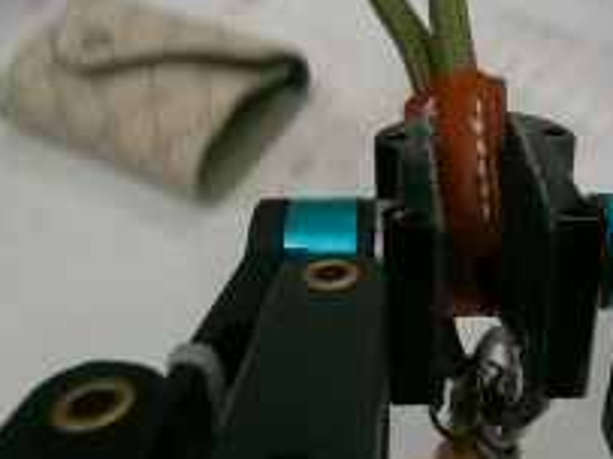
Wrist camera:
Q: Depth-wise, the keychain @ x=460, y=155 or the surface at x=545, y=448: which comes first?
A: keychain @ x=460, y=155
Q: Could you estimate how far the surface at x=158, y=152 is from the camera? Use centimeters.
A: 21.1
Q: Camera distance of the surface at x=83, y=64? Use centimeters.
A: 22.9
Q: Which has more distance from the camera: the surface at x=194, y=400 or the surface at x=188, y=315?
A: surface at x=188, y=315
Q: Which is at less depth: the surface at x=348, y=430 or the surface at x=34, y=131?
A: surface at x=348, y=430
